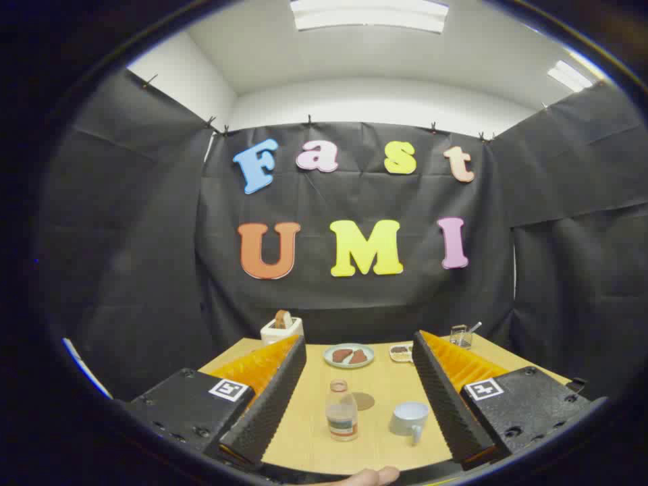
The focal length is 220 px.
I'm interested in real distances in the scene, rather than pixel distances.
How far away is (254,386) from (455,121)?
1.79 meters

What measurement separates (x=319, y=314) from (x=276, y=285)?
0.26m

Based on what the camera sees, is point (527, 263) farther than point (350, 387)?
Yes

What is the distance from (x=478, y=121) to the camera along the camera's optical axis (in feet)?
3.59

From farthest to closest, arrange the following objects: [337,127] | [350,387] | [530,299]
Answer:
[337,127] > [530,299] > [350,387]

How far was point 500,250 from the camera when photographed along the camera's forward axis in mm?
910

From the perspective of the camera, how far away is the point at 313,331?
3.185ft

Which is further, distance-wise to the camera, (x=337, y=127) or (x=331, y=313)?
(x=337, y=127)

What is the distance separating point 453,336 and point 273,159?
1362 mm

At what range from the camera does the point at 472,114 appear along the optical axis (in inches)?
43.77

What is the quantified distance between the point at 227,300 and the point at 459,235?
4.125 ft

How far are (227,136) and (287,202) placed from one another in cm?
76.2

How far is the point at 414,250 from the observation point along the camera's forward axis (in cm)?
98.9

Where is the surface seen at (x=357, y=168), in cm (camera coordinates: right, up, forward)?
(16.7, 45.8, 109.0)

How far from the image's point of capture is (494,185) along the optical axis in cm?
96.3

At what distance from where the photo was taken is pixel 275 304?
1.00m

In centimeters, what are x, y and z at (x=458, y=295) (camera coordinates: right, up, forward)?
(67.4, -31.3, 92.0)

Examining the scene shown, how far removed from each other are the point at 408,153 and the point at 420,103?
2.169 feet

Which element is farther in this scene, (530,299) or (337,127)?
(337,127)

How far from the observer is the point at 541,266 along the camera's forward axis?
676 millimetres

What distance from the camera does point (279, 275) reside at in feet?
3.36

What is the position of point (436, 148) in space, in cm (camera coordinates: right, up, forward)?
(65.2, 67.1, 106.7)

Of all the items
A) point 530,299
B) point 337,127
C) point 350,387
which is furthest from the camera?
point 337,127
